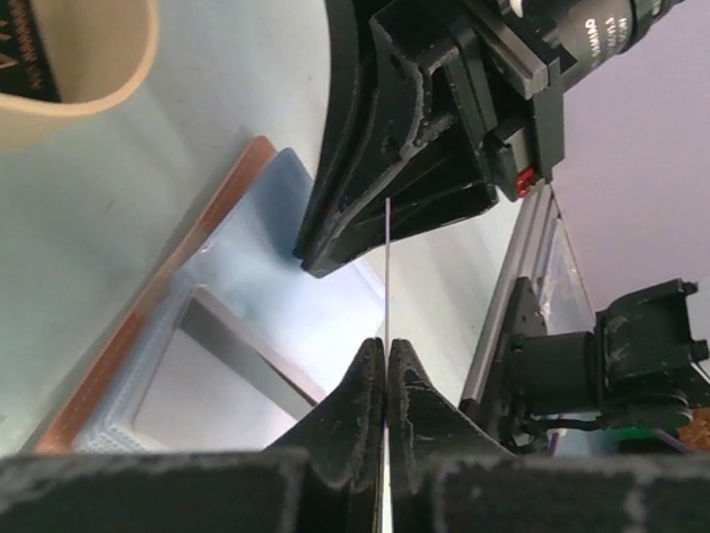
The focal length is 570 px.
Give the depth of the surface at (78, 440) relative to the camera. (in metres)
~0.156 metres.
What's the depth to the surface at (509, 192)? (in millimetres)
~205 millimetres.
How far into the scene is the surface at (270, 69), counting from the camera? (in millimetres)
~268 millimetres.
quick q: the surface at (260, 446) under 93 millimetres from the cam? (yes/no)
No.
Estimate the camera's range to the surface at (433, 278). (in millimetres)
~373 millimetres.
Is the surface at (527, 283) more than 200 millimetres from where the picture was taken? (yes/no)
Yes.
